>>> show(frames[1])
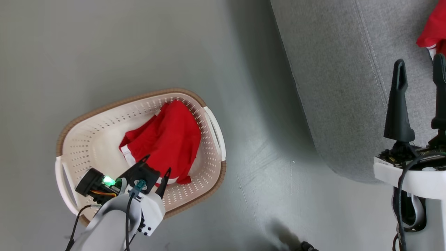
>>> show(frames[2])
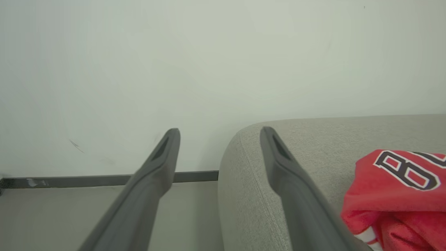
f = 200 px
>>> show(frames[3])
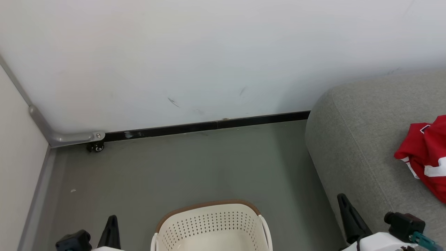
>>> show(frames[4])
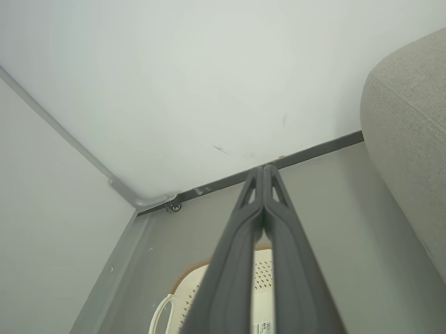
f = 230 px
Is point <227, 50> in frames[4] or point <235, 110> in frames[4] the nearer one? point <227, 50> in frames[4]
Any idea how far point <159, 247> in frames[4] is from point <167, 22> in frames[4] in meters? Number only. 0.777
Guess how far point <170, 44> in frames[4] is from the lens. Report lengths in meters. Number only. 0.709
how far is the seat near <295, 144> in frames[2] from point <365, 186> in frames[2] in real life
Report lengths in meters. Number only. 0.165
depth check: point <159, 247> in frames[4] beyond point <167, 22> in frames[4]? Yes
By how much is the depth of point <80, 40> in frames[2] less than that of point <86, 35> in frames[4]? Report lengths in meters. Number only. 0.198
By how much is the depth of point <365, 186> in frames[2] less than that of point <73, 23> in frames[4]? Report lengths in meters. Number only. 0.504
